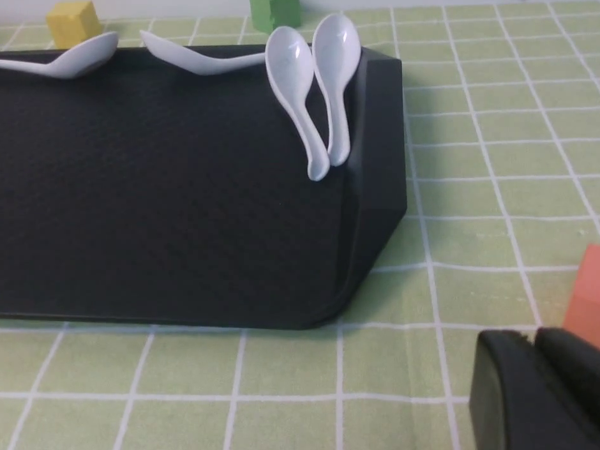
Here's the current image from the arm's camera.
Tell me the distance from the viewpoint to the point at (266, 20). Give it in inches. 22.9
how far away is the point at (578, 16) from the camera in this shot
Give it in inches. 21.3
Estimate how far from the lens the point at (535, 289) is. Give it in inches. 12.1
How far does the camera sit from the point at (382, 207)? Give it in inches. 12.2
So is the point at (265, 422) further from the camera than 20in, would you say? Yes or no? No
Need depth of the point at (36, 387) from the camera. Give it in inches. 11.3
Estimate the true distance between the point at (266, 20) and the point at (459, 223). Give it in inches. 13.2
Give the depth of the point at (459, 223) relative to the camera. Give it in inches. 13.8
